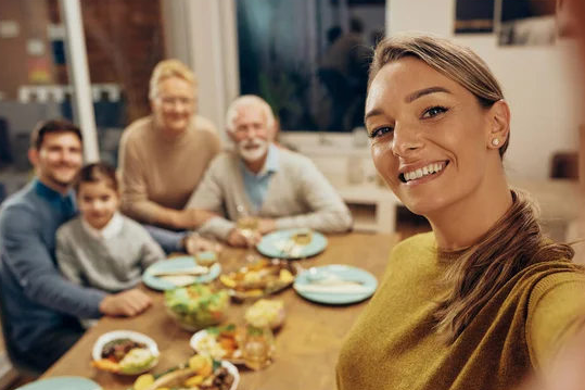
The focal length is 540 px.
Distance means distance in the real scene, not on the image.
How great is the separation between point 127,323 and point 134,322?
2cm

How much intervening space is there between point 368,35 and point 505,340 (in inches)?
141

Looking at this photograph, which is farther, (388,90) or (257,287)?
(257,287)

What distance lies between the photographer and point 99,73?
3.61 metres

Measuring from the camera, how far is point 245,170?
2.63m

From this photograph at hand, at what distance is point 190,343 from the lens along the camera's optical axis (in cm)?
142

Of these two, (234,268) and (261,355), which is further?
(234,268)

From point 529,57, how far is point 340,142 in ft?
4.87

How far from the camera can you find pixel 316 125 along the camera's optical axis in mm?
4263

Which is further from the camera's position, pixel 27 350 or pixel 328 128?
pixel 328 128

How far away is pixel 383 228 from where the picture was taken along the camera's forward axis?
12.1ft

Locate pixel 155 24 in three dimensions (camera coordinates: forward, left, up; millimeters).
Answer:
(4098, 1035, 1290)

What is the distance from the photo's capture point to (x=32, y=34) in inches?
155

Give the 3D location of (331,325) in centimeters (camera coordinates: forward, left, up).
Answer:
(152, -11, -36)

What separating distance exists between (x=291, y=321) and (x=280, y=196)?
1070mm

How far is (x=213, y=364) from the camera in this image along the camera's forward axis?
125 cm

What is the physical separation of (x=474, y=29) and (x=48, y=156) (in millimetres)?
2779

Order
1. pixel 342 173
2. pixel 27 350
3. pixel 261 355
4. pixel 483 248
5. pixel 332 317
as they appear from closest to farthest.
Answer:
pixel 483 248 < pixel 261 355 < pixel 332 317 < pixel 27 350 < pixel 342 173

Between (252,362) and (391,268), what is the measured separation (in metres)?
0.44

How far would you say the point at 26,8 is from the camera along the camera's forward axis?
389cm

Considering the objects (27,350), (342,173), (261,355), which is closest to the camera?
(261,355)

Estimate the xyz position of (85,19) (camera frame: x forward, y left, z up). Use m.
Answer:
(3.27, 1.26, 1.06)

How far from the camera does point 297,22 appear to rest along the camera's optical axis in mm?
4177
